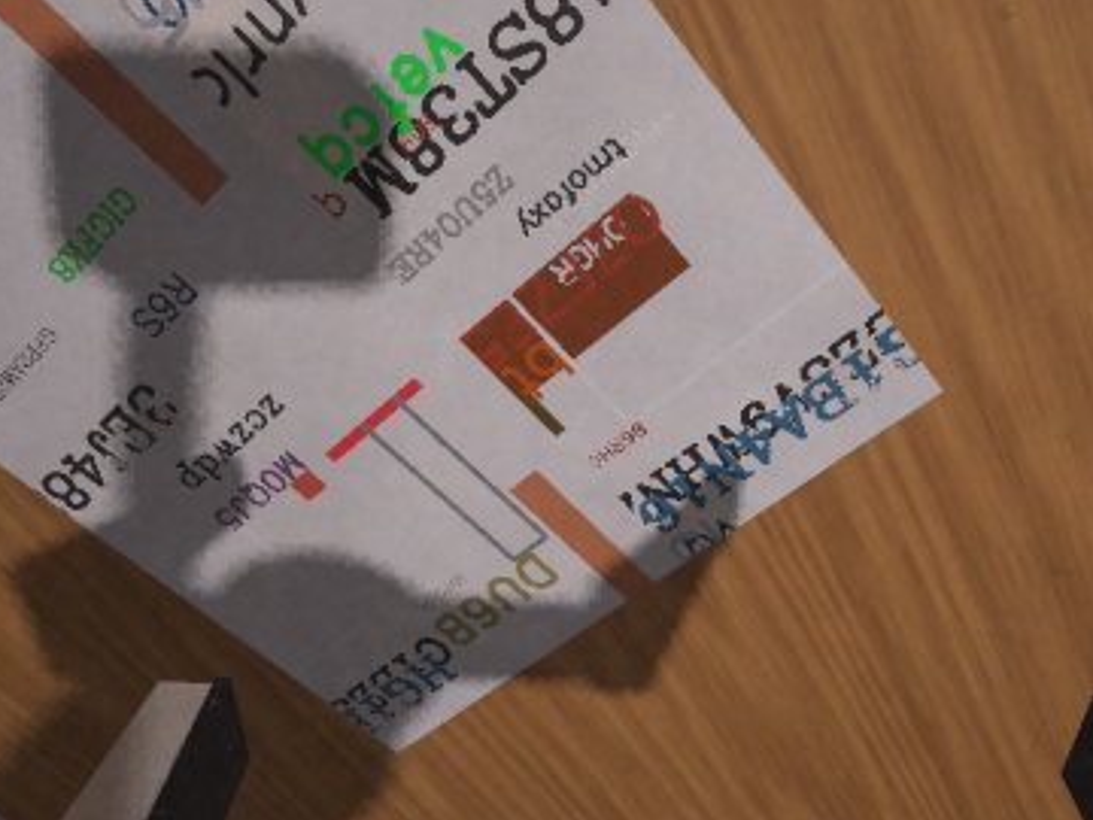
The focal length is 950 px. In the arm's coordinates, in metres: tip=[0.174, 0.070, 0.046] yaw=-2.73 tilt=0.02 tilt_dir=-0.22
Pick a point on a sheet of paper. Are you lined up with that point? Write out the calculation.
Sheet of paper: pixel (247, 183)
Going straight down, the gripper lands at: (644, 325)
Offset right in the picture: about -0.094 m
Offset up in the picture: about 0.031 m
Picture right, in the arm's axes = (cos(yaw), sin(yaw)) = (cos(-2.73), sin(-2.73)) = (-0.916, -0.400)
Picture up, in the arm's axes = (-sin(yaw), cos(yaw)) = (0.400, -0.916)
Move = offset right * picture right + offset up * picture up = -0.094 * (-0.916, -0.400) + 0.031 * (0.400, -0.916) = (0.099, 0.009) m
Goal = tip + move = (0.174, 0.070) + (0.099, 0.009) = (0.273, 0.079) m
Distance to move = sqrt(0.099^2 + 0.009^2) = 0.099 m
Lined up (within 0.02 m)? 0.099 >= 0.02, so no
